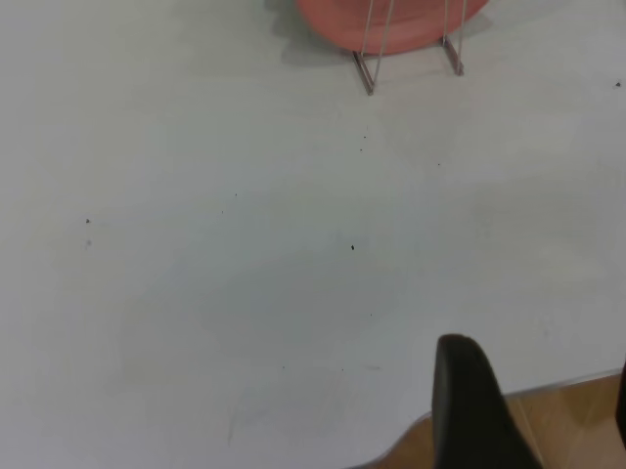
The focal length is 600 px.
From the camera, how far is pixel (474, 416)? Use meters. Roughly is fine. The camera is separated from pixel (474, 416) by 0.09 m.
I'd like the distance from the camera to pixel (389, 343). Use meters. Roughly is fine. Looking through the camera, pixel (389, 343) is about 0.43 m away.
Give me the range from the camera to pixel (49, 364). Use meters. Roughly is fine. Pixel (49, 364) is at a depth of 0.44 m.
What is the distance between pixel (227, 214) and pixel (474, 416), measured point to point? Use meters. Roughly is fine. The distance of pixel (227, 214) from pixel (474, 416) is about 0.41 m.
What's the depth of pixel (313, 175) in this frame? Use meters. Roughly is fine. In this image, the depth of pixel (313, 175) is roughly 0.50 m.
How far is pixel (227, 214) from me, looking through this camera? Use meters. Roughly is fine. The z-distance from the camera to pixel (227, 214) is 0.49 m.
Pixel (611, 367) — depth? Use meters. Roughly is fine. The camera's distance to pixel (611, 367) comes out to 0.42 m.
